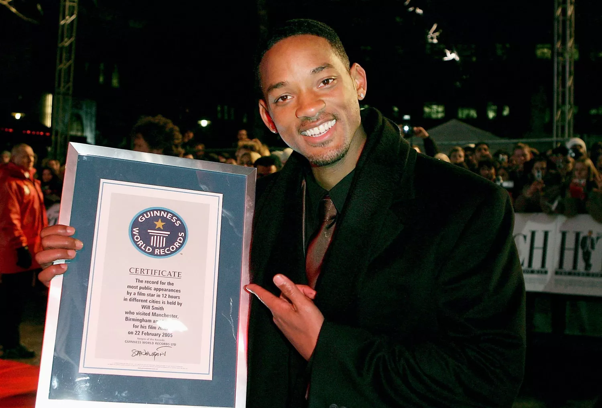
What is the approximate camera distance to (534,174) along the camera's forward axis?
7.27 meters

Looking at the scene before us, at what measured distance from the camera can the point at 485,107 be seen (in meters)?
43.7

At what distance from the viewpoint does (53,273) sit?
1684 millimetres

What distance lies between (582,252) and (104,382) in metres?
6.13

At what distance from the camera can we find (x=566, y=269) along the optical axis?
650 cm

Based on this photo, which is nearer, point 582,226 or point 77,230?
point 77,230

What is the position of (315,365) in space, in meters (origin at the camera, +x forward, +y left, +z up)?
(1.69, -0.04, -0.49)

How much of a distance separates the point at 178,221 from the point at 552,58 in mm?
38927

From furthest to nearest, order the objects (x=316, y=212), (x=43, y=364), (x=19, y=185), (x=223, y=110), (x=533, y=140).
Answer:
(x=223, y=110) > (x=533, y=140) > (x=19, y=185) > (x=316, y=212) > (x=43, y=364)

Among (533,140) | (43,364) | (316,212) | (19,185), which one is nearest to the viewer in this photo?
(43,364)

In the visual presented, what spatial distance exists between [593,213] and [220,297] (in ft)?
19.1

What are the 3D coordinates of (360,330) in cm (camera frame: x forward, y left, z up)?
(170, -18, -39)

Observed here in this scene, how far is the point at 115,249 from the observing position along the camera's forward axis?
177 centimetres

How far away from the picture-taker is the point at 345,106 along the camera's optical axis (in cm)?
214

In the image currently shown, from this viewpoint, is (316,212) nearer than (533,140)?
Yes

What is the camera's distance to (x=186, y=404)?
1708 mm

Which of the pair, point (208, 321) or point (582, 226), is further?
point (582, 226)

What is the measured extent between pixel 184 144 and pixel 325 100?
1272cm

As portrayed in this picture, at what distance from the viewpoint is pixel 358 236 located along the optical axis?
1866 millimetres

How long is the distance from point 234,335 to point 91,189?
66cm

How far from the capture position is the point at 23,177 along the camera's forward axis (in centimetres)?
623

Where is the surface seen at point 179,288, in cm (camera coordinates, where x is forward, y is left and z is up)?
(179, 39, -27)

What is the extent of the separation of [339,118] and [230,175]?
48 centimetres
